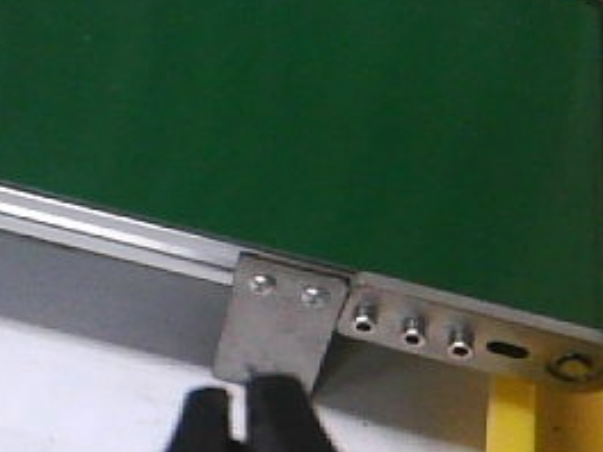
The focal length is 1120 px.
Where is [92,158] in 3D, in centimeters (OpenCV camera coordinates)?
(-6.3, -2.0, 33.5)

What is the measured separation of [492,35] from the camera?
15.74 inches

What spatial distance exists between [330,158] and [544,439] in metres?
0.120

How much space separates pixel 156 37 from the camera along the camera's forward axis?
14.60 inches

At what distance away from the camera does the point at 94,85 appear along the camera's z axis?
353 mm

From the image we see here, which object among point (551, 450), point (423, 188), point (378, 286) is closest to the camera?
point (378, 286)

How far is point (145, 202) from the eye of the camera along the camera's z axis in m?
0.329

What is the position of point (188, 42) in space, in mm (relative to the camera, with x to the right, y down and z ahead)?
(-38, -62, 372)

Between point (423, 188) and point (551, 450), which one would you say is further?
point (551, 450)

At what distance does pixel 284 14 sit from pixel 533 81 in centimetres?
8.8

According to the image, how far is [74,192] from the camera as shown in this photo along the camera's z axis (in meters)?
0.326

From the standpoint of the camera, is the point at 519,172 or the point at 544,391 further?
the point at 544,391

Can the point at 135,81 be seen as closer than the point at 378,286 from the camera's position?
No

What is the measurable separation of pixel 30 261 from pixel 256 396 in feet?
0.978

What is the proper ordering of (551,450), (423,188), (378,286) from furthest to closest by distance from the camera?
1. (551,450)
2. (423,188)
3. (378,286)

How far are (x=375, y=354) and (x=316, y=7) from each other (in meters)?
0.123

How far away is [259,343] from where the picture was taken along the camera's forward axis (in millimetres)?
356

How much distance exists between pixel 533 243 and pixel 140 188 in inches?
4.69

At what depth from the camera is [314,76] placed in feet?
1.222

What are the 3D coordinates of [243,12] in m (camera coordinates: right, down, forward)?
(-0.020, -0.074, 0.385)

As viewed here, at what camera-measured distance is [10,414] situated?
357mm

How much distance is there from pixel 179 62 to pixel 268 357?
100 mm

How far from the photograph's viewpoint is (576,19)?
0.413 m
